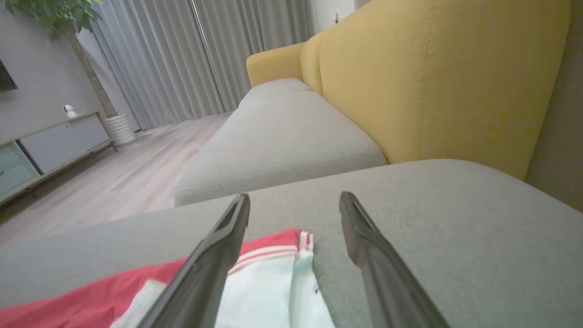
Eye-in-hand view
> What's the distance from my viewpoint to the spot at (145, 91) (millimetres)?
3330 mm
> The garment at pixel (273, 282) from the yellow-backed sofa at pixel (432, 81), distance (millimetres)?
448 mm
> How far does the spot at (536, 204) lie from the point of view of this shot (millimetres)?
250 mm
> distance from camera to the garment at pixel (273, 282) (millimetres)?
187 mm
> Along the viewing direction, how far away is the yellow-backed sofa at pixel (432, 81) (millimetres)?
411 mm
> What's the range from the camera to the spot at (211, 120) (millimetres)?
3089 mm
